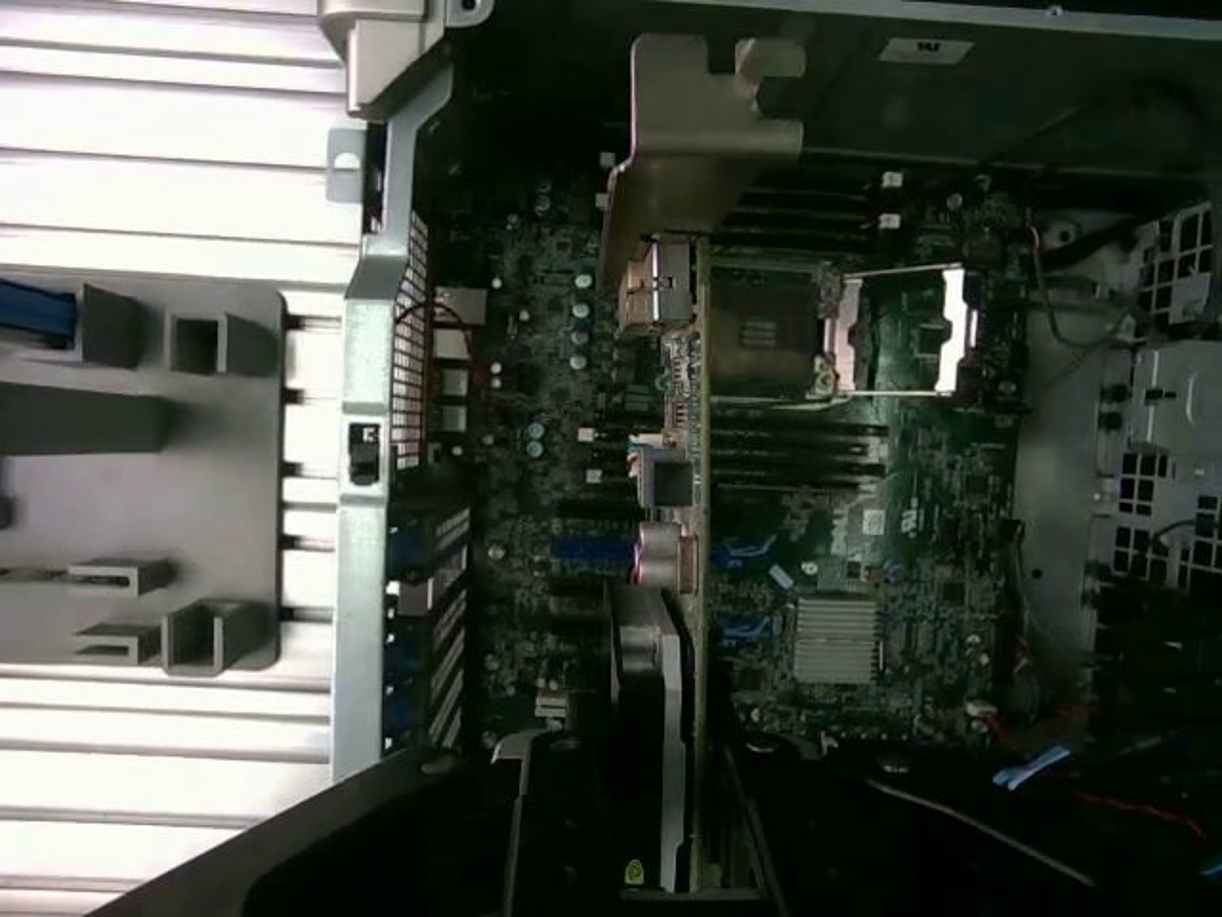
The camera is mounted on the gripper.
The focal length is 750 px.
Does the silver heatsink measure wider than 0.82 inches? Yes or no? yes
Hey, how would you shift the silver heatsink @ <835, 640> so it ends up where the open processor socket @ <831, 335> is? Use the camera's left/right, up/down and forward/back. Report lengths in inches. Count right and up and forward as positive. [-0.2, +6.2, -0.5]
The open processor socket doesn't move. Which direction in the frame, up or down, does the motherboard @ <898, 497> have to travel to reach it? up
